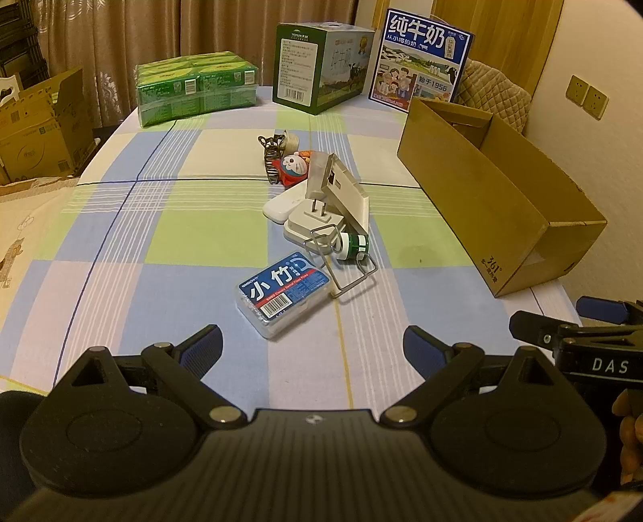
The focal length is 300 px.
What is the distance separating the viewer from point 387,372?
0.262 metres

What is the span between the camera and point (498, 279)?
1.070 ft

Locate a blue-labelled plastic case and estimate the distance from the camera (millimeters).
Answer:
(283, 292), 273 millimeters

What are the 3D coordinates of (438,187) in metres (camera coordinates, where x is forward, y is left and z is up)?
(0.431, -0.195, 0.106)

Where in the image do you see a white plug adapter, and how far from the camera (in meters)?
(314, 223), 0.348 meters

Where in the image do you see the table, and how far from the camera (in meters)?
(169,225), 0.354 meters

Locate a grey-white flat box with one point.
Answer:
[342,193]

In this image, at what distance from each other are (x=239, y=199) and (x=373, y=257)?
0.198m

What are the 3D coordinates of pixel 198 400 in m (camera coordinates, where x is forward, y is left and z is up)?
(0.064, 0.028, -0.036)

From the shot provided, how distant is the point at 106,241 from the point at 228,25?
1.415 metres

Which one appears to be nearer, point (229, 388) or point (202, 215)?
point (229, 388)

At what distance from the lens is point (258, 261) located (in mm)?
334

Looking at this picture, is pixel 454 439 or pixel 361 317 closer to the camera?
pixel 454 439

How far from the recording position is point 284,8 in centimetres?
111.1

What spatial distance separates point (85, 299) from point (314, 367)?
26.1 cm

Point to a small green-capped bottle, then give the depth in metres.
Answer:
(354, 246), 0.331 metres

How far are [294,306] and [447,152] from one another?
0.316 meters

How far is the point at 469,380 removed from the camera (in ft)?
0.244

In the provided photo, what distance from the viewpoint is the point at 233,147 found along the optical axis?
49.5 cm

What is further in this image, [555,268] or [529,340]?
[555,268]

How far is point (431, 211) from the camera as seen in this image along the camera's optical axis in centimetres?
44.1

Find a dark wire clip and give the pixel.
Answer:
(271, 157)

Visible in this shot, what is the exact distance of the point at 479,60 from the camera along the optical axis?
673mm
